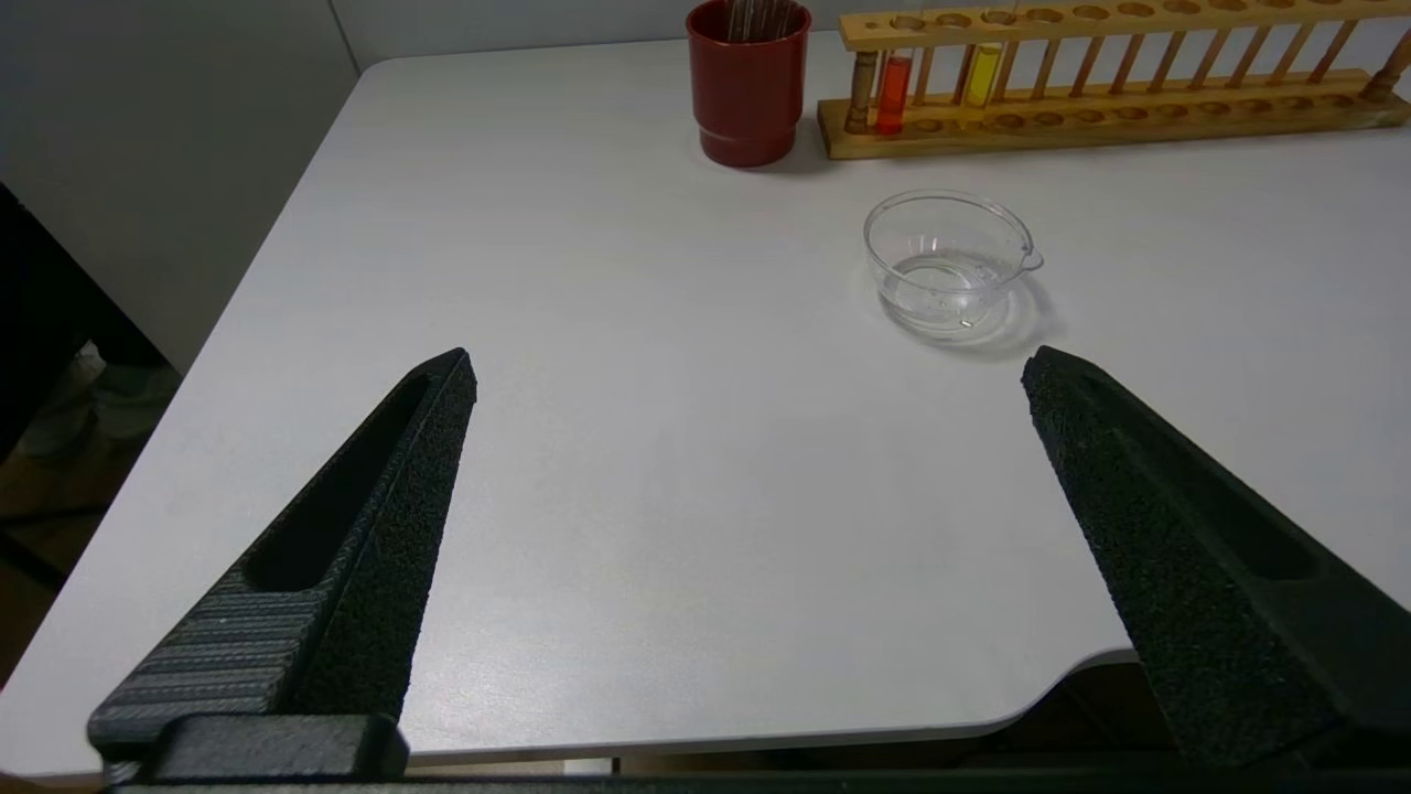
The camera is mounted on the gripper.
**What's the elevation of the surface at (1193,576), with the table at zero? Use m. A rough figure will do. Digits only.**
0.20

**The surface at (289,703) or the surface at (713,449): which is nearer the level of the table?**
surface at (713,449)

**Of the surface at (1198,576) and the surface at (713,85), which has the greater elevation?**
surface at (1198,576)

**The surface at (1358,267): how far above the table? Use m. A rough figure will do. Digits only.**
0.00

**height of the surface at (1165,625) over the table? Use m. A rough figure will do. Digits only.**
0.19

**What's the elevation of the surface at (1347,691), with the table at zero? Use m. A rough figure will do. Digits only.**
0.21

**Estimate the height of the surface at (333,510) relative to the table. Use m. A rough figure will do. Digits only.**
0.21

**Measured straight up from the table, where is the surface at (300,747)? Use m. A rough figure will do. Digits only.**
0.21

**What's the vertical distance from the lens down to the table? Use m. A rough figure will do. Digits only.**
0.28

